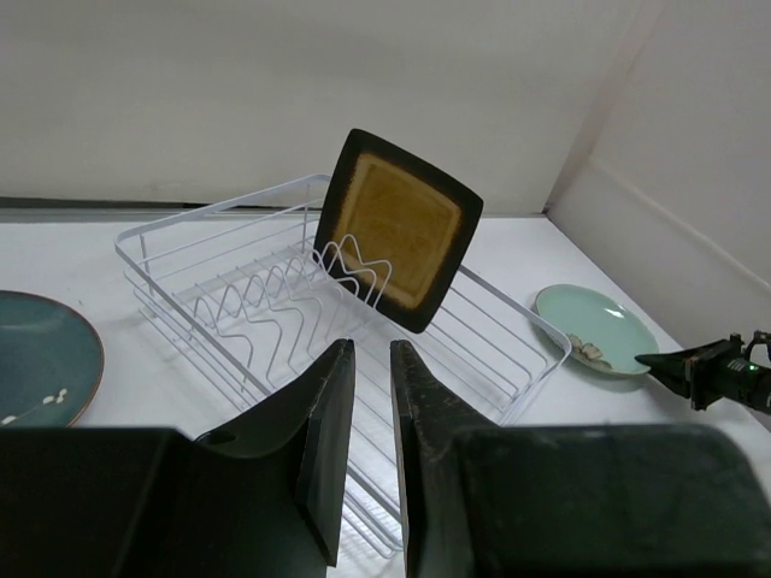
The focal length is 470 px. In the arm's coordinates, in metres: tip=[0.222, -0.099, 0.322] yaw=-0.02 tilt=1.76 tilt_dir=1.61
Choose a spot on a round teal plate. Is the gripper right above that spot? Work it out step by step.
Round teal plate: pixel (52, 354)
Going straight down, the gripper lands: below the picture
Gap right in the picture ≈ -0.242 m
Gap up in the picture ≈ 0.199 m
Picture right, in the arm's axes = (cos(yaw), sin(yaw)) = (cos(-0.02), sin(-0.02)) = (1.000, -0.020)
Picture up, in the arm's axes = (-sin(yaw), cos(yaw)) = (0.020, 1.000)
Move = gap right · picture right + gap up · picture up = -0.242 · (1.000, -0.020) + 0.199 · (0.020, 1.000) = (-0.238, 0.204) m
Target = tip + move = (0.222, -0.099) + (-0.238, 0.204) = (-0.016, 0.105) m
Distance to move = √((-0.238)² + 0.204²) = 0.313 m
Lined up (within 0.02 m)? 0.313 ≥ 0.02, so no
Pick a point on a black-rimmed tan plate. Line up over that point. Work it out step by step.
Black-rimmed tan plate: pixel (411, 217)
Going straight down, the gripper lands: below the picture
Gap right in the picture ≈ 0.076 m
Gap up in the picture ≈ 0.371 m
Picture right, in the arm's axes = (cos(yaw), sin(yaw)) = (cos(-0.02), sin(-0.02)) = (1.000, -0.020)
Picture up, in the arm's axes = (-sin(yaw), cos(yaw)) = (0.020, 1.000)
Move = gap right · picture right + gap up · picture up = 0.076 · (1.000, -0.020) + 0.371 · (0.020, 1.000) = (0.083, 0.369) m
Target = tip + move = (0.222, -0.099) + (0.083, 0.369) = (0.305, 0.270) m
Distance to move = √(0.083² + 0.369²) = 0.378 m
Lined up before the move (within 0.02 m)? 0.378 ≥ 0.02, so no
